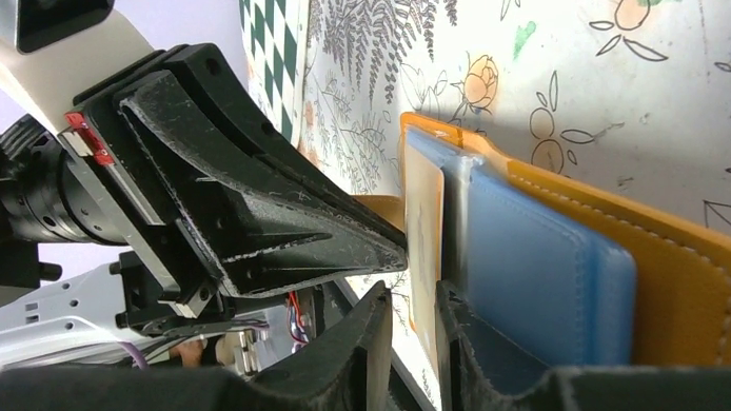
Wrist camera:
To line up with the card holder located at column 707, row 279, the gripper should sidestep right.
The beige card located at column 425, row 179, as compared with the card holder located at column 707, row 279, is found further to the left in the image.
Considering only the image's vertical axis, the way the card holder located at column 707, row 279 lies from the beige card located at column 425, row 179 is down.
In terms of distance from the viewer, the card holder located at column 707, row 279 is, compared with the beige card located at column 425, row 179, closer.
